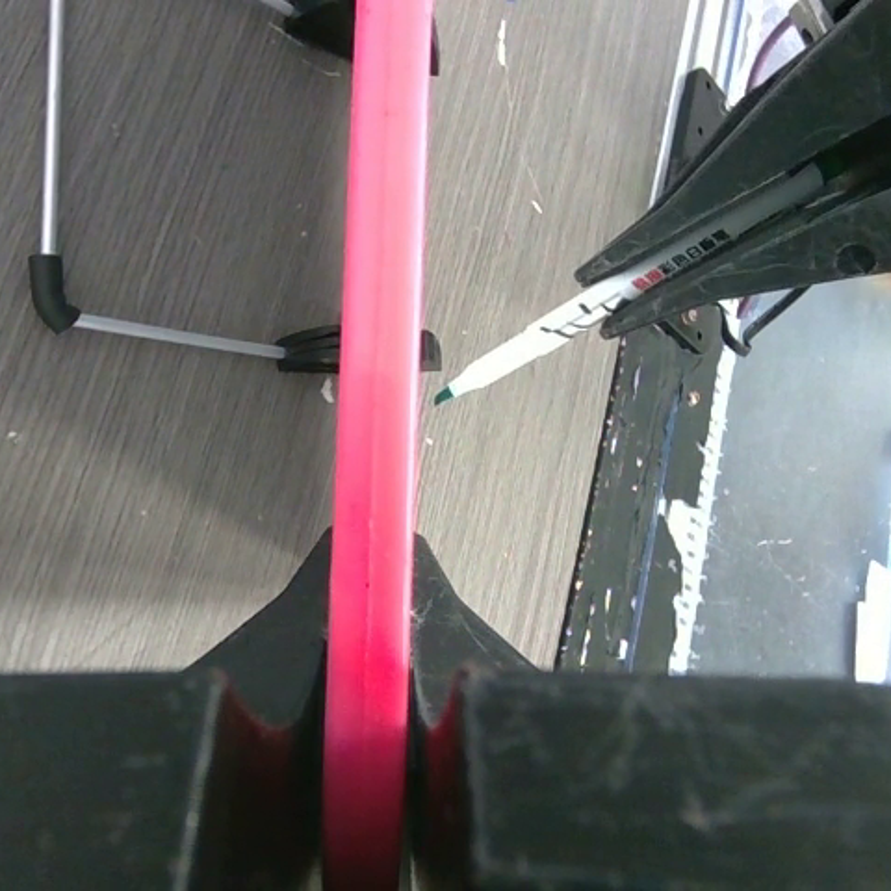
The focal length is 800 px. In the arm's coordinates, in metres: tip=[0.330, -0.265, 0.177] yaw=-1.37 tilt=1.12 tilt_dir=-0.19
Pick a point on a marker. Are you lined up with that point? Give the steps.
Marker: at (585, 310)
Where the gripper would land if it went straight down: (80, 544)
Gap right in the picture ~ 0.098 m
Gap up in the picture ~ 0.068 m
Picture right, in the arm's axes = (cos(yaw), sin(yaw)) = (cos(-1.37), sin(-1.37)) = (0.199, -0.980)
Picture up, in the arm's axes = (-sin(yaw), cos(yaw)) = (0.980, 0.199)
Move = gap right * picture right + gap up * picture up = 0.098 * (0.199, -0.980) + 0.068 * (0.980, 0.199) = (0.086, -0.083) m
Target = tip + move = (0.330, -0.265) + (0.086, -0.083) = (0.416, -0.348) m
Length of the move = sqrt(0.086**2 + (-0.083)**2) = 0.120 m
Lined up (within 0.02 m)? 0.120 >= 0.02, so no
